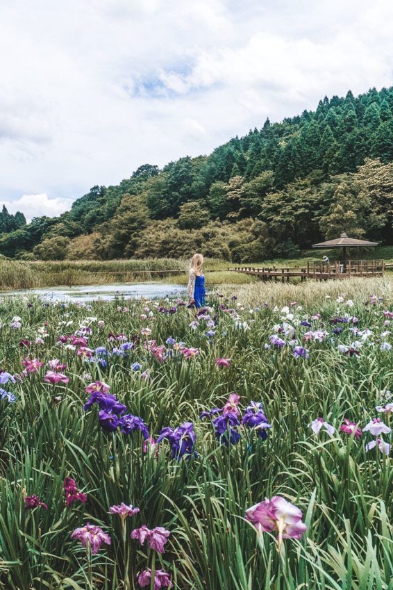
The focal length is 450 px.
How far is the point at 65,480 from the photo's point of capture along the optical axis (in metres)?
1.29

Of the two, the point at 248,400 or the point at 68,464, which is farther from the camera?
the point at 248,400

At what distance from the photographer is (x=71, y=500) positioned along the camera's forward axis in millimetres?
1259

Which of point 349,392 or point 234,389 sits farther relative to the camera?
point 234,389

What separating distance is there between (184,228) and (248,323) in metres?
54.1

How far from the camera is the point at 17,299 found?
25.9 feet

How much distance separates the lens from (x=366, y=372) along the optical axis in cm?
306

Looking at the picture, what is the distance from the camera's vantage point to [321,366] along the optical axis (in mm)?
3400

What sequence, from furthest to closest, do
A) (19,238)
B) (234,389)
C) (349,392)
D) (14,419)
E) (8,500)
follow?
(19,238) → (234,389) → (349,392) → (14,419) → (8,500)

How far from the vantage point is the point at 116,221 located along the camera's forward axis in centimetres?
5808

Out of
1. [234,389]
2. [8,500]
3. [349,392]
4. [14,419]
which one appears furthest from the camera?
[234,389]

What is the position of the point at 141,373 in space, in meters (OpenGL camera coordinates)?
(-0.31, -0.43, -2.49)

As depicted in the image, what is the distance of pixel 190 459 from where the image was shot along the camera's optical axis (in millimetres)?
1625

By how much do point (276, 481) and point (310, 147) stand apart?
60444 mm

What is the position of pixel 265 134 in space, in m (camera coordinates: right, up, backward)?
(12.28, 28.57, -78.90)

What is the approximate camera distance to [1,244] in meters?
68.3

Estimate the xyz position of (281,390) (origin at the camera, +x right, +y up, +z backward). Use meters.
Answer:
(0.52, -0.58, -2.78)

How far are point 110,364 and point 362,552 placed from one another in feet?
7.39

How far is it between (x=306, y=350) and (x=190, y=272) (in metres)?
4.84

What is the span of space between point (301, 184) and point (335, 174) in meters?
4.21

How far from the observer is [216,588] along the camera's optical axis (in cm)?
121

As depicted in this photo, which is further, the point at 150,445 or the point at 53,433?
the point at 53,433

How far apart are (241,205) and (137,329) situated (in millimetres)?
56599
